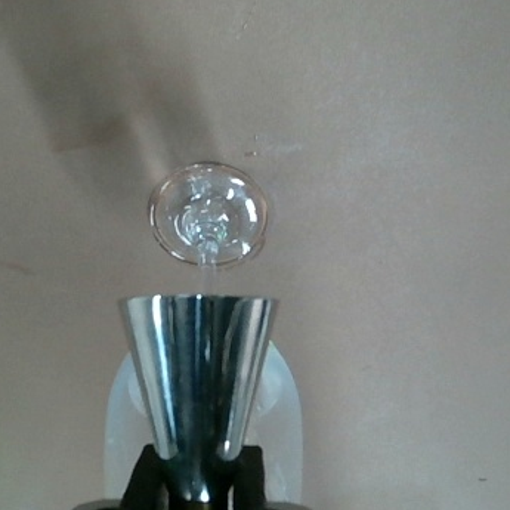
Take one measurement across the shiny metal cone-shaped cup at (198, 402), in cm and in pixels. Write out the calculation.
Real size ≈ 4.8 cm
Opposite edges: (198, 296), (198, 500)
Apparent size = 500 - 296 = 204 px
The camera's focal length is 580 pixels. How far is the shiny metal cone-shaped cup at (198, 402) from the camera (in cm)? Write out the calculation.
Depth = focal length · real size / apparent size = 580 · 4.8 / 204 = 13.6 cm
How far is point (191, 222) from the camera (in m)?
0.34
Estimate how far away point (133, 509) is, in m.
0.13
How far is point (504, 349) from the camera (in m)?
0.42
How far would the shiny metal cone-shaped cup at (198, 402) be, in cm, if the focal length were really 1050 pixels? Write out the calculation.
Depth = focal length · real size / apparent size = 1050 · 4.8 / 204 = 24.7 cm
